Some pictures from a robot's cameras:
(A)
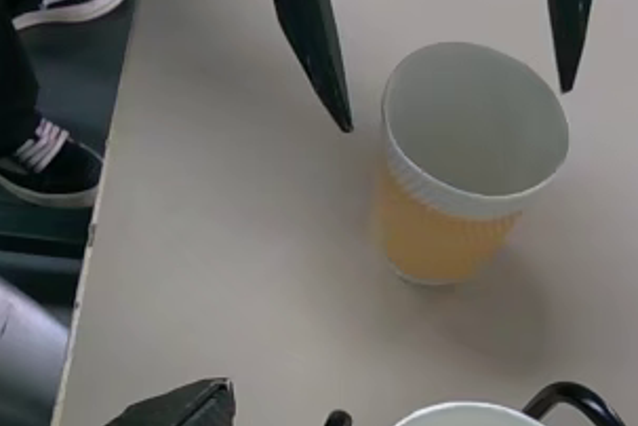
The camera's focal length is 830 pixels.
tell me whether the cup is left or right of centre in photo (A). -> Right.
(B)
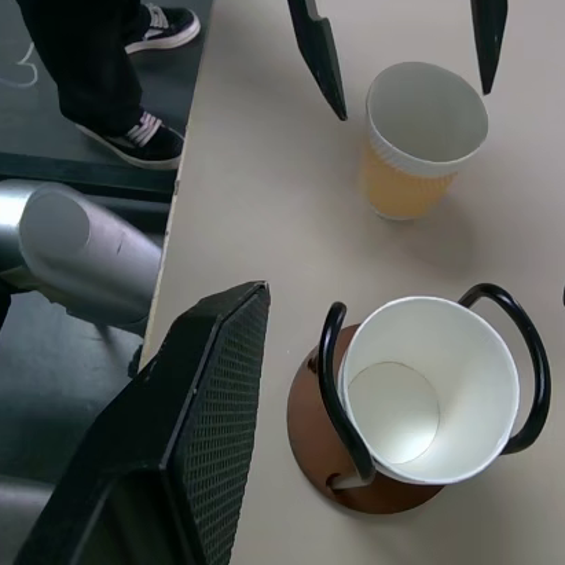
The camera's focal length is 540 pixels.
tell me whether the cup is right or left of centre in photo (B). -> Right.
